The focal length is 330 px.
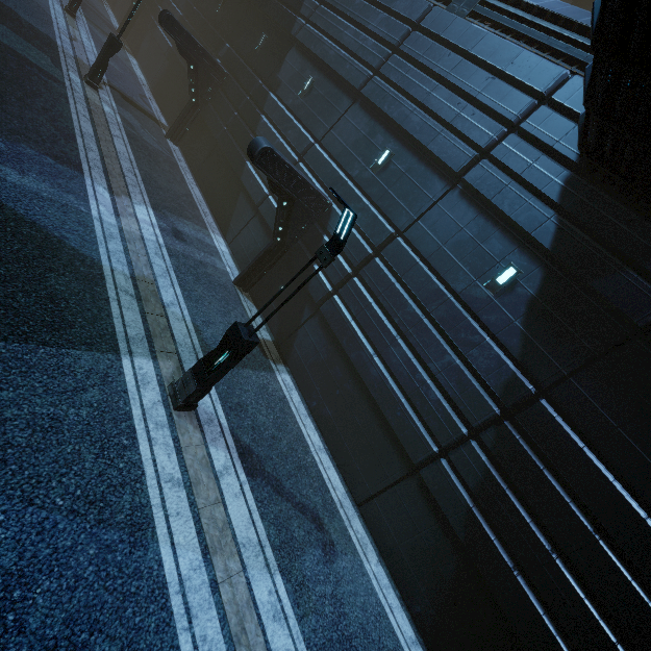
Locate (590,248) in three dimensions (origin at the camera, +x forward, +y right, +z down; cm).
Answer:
(777, 620, -181)

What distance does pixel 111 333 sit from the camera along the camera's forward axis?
747 centimetres

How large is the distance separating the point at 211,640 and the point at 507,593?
6.31 m

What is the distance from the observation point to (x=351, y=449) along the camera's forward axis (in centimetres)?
1029

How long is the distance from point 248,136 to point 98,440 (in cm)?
1496

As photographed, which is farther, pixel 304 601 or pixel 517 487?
pixel 517 487

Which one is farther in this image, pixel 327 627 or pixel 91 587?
pixel 327 627

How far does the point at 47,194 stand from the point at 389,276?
9716mm

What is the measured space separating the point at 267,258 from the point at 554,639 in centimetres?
1303

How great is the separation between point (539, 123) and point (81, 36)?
85.3 ft

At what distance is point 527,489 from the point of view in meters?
7.58

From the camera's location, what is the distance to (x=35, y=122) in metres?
10.6

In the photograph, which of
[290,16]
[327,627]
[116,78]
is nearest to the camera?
[327,627]

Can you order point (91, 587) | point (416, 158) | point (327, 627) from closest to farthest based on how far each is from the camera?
point (91, 587)
point (327, 627)
point (416, 158)

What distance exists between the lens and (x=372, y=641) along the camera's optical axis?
7.26 meters

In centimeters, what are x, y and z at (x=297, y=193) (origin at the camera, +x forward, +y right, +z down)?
(1114, -94, -444)

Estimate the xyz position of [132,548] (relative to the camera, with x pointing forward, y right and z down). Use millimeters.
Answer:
(5155, -2956, 3417)

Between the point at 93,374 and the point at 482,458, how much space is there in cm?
883

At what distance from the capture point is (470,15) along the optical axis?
11.3 metres

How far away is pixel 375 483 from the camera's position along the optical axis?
9.69 metres

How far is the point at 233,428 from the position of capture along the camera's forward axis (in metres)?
8.31

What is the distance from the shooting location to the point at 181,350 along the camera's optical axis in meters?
8.79

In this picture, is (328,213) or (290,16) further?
(290,16)
